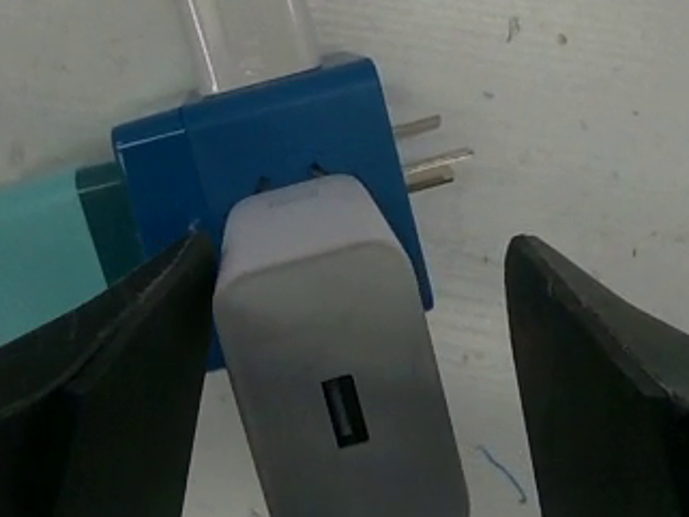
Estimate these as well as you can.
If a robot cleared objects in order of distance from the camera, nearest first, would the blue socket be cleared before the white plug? no
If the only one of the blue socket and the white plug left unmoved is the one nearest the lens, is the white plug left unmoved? yes
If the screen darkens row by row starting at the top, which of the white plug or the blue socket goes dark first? the blue socket
